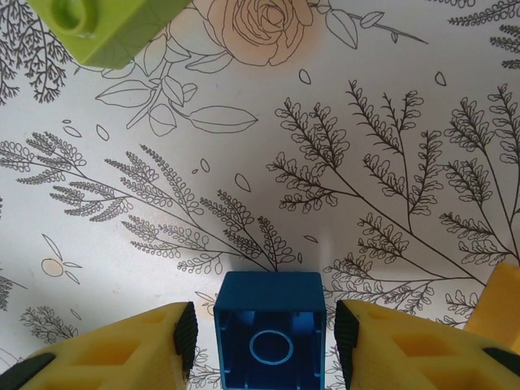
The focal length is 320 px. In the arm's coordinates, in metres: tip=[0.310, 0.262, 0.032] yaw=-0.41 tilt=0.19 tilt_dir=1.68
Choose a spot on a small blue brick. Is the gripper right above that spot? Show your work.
Small blue brick: at (270, 313)
Going straight down, the gripper lands at: (266, 312)
Offset right in the picture: about 0.000 m
Offset up in the picture: about -0.001 m
Picture right, in the arm's axes = (cos(yaw), sin(yaw)) = (cos(-0.41), sin(-0.41)) = (0.917, -0.399)
Picture up, in the arm's axes = (-sin(yaw), cos(yaw)) = (0.399, 0.917)
Move = offset right * picture right + offset up * picture up = 0.000 * (0.917, -0.399) + (-0.001) * (0.399, 0.917) = (0.000, -0.001) m
Goal = tip + move = (0.310, 0.262) + (0.000, -0.001) = (0.310, 0.261) m
Length of the move = sqrt(0.000^2 + (-0.001)^2) = 0.001 m
Lined up (within 0.02 m)? 0.001 < 0.02, so yes
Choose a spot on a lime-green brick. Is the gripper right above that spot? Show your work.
Lime-green brick: at (103, 32)
Going straight down, the gripper lands at: (266, 312)
Offset right in the picture: about -0.038 m
Offset up in the picture: about 0.076 m
Picture right, in the arm's axes = (cos(yaw), sin(yaw)) = (cos(-0.41), sin(-0.41)) = (0.917, -0.399)
Picture up, in the arm's axes = (-sin(yaw), cos(yaw)) = (0.399, 0.917)
Move = offset right * picture right + offset up * picture up = -0.038 * (0.917, -0.399) + 0.076 * (0.399, 0.917) = (-0.005, 0.085) m
Goal = tip + move = (0.310, 0.262) + (-0.005, 0.085) = (0.305, 0.347) m
Length of the move = sqrt((-0.005)^2 + 0.085^2) = 0.085 m
Lined up (within 0.02 m)? 0.085 >= 0.02, so no
